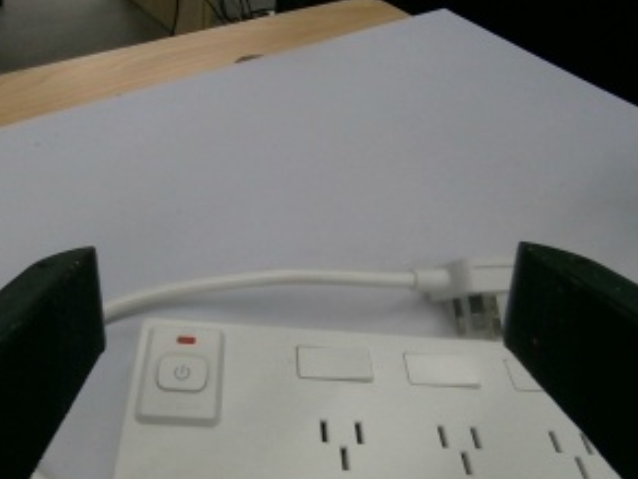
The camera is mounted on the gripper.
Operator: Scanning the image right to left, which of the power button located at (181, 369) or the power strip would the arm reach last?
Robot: the power button
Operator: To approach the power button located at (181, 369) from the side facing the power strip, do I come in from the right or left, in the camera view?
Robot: right
